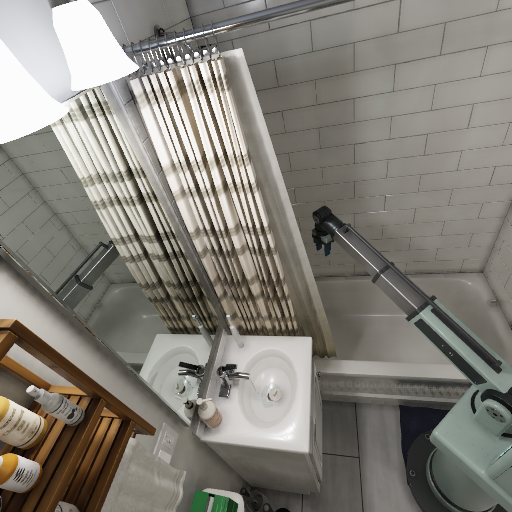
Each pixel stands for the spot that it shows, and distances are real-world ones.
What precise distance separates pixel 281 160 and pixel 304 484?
5.438ft

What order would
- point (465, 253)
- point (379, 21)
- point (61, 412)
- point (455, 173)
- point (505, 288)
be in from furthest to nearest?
1. point (465, 253)
2. point (505, 288)
3. point (455, 173)
4. point (379, 21)
5. point (61, 412)

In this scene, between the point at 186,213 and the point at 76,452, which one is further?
the point at 186,213

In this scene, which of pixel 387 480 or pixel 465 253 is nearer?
pixel 387 480

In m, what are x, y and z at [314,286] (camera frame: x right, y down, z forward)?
(0.269, 0.140, 1.405)

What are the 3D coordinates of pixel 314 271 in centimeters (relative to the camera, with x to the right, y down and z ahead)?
(43.1, 11.4, 225.2)

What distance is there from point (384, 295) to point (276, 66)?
64.59 inches

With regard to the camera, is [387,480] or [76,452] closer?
[76,452]

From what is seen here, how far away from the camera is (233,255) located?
114.7cm

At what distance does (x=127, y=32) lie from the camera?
0.88m

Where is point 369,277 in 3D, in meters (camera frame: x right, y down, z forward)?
(0.808, 0.153, 2.174)

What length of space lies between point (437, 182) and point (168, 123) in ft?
4.71

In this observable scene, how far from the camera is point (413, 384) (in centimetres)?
171.2

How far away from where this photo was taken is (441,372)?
63.70 inches

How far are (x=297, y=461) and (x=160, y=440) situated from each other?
1.907 ft

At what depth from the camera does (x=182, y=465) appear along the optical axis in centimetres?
107.3

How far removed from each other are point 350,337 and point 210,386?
1291mm

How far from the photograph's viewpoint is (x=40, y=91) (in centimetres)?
42.8

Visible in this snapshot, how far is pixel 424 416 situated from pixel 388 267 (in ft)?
4.09

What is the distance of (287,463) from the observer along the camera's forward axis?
1254 millimetres

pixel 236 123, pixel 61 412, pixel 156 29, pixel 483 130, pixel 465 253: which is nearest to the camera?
pixel 61 412

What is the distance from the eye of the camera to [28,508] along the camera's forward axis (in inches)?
17.26

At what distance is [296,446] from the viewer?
1.09 metres
